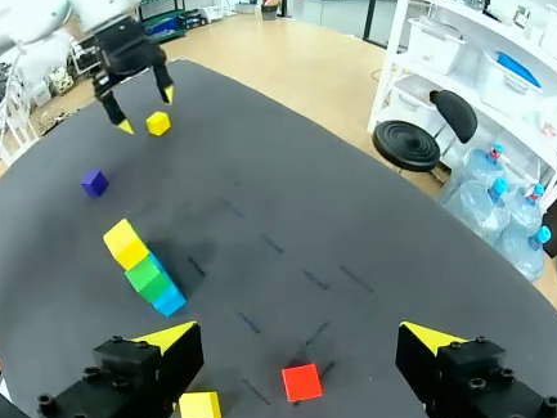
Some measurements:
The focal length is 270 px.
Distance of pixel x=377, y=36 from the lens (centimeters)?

270.6 centimeters.

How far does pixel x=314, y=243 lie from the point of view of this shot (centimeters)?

It's 31.6 centimeters away.

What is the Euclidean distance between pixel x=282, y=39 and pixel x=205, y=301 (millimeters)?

My estimate is 3218 millimeters.

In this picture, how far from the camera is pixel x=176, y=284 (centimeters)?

Looks like 28.5 centimeters.

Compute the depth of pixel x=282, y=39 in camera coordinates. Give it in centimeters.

Somewhere near 272.6 centimeters.

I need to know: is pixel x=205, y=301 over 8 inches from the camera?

Yes

